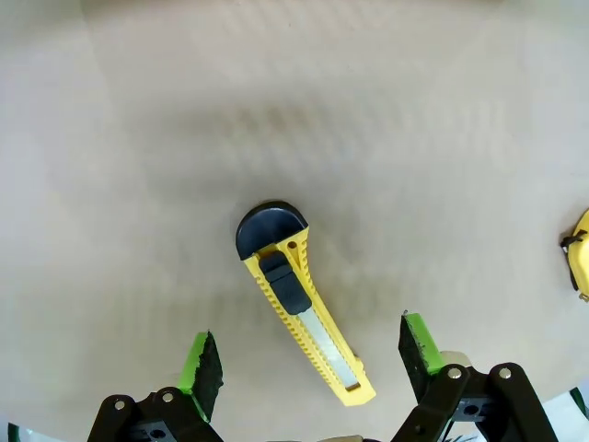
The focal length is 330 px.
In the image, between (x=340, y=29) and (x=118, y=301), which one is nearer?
(x=340, y=29)

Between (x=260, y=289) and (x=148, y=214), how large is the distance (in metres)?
0.07

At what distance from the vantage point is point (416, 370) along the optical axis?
109mm

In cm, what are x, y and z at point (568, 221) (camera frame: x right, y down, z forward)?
(19.7, -0.2, 18.0)

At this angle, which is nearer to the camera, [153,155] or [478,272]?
[153,155]

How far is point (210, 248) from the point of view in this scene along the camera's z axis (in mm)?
169

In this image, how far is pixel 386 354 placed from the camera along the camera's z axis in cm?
19.5

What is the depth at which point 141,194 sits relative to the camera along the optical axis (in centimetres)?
15.8

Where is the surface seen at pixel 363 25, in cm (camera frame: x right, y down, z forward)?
(3.5, -9.9, 14.2)

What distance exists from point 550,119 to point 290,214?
177 mm

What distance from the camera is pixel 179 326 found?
0.592ft

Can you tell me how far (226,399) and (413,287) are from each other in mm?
140

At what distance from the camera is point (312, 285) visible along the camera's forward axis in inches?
6.69

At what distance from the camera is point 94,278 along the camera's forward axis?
0.554ft

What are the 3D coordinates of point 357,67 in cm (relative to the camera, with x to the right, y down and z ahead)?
(3.1, -7.6, 14.8)

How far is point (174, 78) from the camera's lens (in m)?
0.14

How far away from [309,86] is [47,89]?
0.14m

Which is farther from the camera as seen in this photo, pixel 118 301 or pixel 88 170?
pixel 118 301

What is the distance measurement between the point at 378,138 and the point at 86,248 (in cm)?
17.0

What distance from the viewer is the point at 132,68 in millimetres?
140

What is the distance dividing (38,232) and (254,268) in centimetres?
13.5
